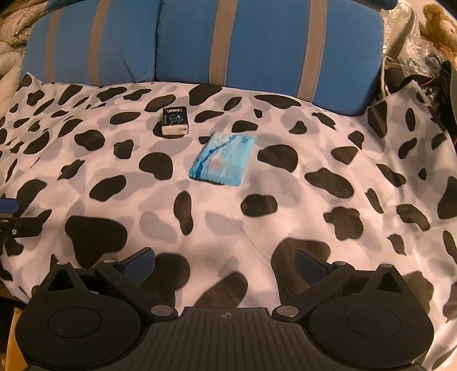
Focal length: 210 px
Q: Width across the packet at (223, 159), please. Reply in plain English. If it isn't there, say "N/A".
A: 7.8 centimetres, roughly.
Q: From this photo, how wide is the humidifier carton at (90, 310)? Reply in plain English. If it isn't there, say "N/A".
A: N/A
